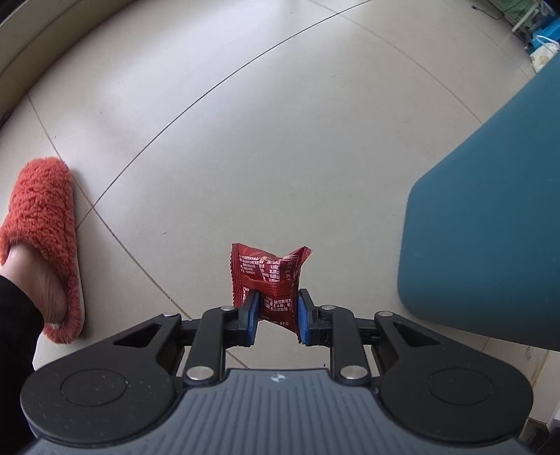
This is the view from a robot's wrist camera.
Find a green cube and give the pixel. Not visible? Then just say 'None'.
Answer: None
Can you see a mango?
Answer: no
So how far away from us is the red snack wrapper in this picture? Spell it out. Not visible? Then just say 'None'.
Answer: thirteen centimetres
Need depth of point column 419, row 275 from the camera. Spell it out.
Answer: twenty-four centimetres
